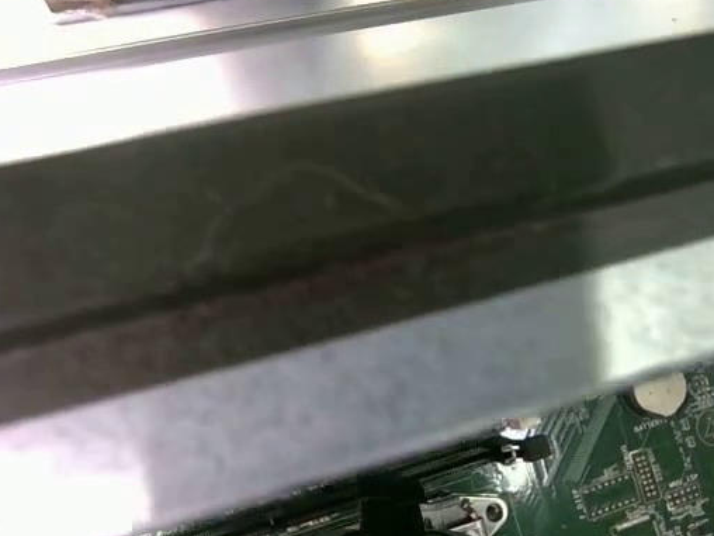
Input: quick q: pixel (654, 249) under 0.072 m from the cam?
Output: Yep
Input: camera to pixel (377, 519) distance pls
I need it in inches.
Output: 5.0 in
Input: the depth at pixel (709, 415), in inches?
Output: 7.6 in
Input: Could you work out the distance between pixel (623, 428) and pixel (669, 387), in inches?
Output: 0.8 in
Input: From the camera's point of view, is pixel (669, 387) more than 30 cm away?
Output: Nope
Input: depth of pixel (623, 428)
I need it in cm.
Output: 18.7 cm
